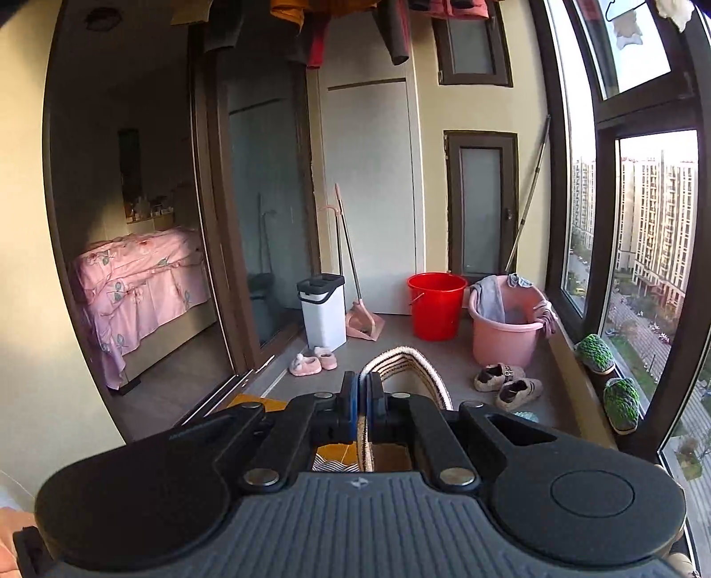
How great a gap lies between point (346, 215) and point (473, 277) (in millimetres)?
875

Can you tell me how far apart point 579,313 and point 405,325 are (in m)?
1.045

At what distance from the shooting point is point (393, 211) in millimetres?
1941

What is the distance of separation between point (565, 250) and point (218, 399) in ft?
6.446

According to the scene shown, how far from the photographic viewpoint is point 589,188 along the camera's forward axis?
1238 millimetres

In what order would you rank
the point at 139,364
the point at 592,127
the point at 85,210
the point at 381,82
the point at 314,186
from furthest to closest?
1. the point at 85,210
2. the point at 314,186
3. the point at 381,82
4. the point at 139,364
5. the point at 592,127

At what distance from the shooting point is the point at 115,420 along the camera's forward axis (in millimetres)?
722

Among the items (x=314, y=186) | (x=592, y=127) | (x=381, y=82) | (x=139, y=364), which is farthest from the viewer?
(x=314, y=186)

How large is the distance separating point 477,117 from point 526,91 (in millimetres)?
358

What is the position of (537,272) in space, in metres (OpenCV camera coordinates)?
(1.085, -0.184, 1.826)

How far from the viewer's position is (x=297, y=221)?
2048 millimetres

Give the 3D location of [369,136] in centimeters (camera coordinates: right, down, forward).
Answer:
(5.7, -98.9, 180.6)

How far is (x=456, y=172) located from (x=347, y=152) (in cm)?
66.5

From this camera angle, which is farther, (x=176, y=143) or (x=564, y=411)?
(x=176, y=143)

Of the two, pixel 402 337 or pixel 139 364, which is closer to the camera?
pixel 139 364

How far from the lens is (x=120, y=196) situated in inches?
114.60

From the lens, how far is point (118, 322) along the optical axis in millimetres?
1298

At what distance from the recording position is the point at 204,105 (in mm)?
1082

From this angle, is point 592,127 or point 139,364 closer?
point 592,127

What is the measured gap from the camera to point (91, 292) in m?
1.100

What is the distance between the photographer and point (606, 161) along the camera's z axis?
916mm

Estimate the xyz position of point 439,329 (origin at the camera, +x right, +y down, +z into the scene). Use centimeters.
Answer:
(44.2, 14.6, 180.7)

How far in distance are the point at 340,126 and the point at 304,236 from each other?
74.0cm
